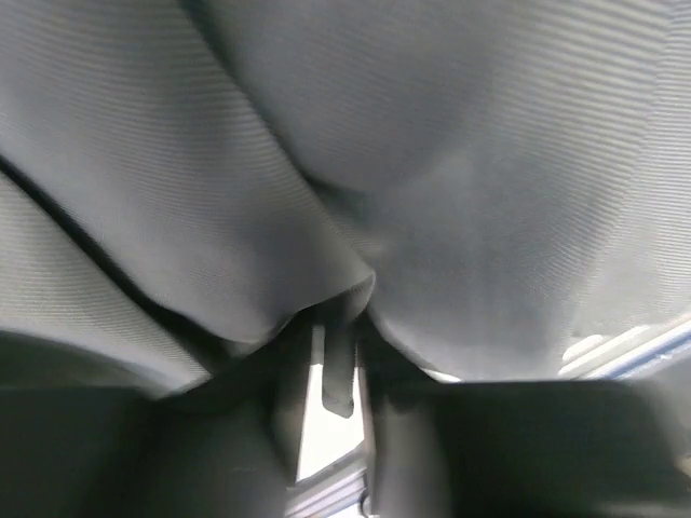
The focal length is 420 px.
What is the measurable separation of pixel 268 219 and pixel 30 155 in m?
0.048

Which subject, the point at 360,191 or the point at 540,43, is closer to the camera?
the point at 540,43

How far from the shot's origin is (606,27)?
0.071 meters

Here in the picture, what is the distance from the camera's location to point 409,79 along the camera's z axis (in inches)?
2.99

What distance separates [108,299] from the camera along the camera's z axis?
10.7 centimetres

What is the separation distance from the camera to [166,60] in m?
0.072

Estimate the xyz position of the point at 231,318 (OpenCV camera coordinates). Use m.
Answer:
(-0.033, 0.015, 0.119)

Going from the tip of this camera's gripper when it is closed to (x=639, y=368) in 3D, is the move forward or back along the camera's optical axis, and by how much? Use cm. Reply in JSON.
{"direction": "forward", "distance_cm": 9.2}

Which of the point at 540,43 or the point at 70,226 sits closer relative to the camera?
the point at 540,43

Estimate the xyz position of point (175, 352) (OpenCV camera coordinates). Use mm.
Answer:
(-50, 25, 121)

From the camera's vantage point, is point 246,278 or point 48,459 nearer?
point 48,459

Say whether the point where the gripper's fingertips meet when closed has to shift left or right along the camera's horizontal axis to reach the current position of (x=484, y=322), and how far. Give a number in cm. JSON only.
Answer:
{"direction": "right", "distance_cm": 4.5}

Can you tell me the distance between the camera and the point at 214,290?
0.361 feet

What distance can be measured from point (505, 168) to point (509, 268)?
2.9cm

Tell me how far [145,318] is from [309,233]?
52 mm

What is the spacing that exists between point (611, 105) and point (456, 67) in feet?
0.103

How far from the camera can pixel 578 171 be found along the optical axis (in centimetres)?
8.6

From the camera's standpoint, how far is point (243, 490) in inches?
2.37

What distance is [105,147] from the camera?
0.080m

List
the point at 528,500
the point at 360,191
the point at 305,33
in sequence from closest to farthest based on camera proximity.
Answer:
the point at 528,500 < the point at 305,33 < the point at 360,191

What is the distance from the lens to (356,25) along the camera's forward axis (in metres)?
0.069

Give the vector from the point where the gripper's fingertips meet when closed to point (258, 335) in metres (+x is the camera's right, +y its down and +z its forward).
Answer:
(-0.021, 0.005, -0.023)

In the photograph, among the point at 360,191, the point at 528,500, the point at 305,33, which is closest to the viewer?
the point at 528,500

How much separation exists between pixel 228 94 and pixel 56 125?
32 millimetres

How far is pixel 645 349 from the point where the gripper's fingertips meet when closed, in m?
0.189

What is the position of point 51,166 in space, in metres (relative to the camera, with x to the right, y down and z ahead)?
(-0.060, -0.020, 0.084)

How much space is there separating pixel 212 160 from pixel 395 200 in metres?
0.040
